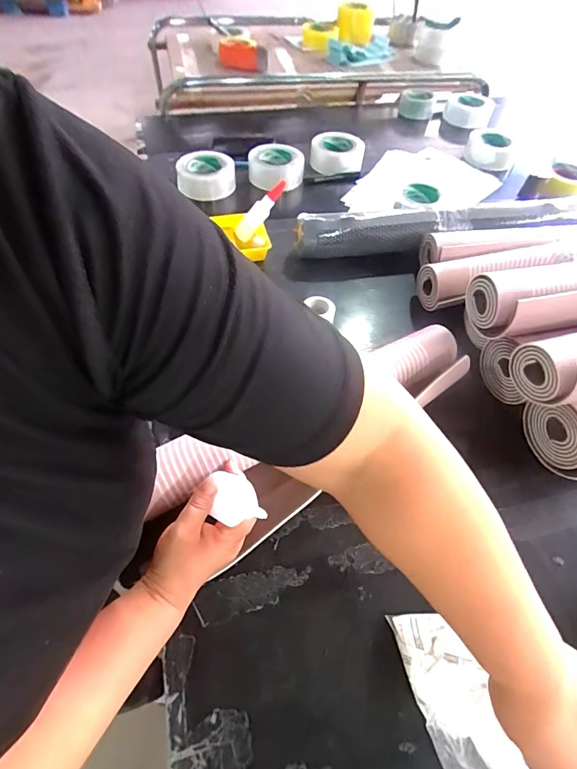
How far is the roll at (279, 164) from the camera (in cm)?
91.3
